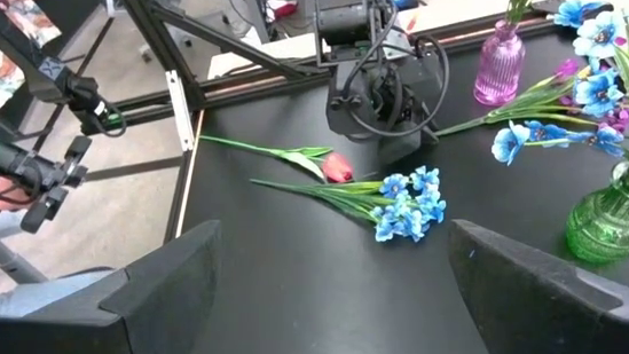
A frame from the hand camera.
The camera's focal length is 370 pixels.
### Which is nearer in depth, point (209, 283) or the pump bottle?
Not in frame.

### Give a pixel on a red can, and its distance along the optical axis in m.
Can't see any red can.

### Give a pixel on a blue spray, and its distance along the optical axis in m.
(405, 203), 0.507 m

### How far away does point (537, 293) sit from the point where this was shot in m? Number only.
0.072

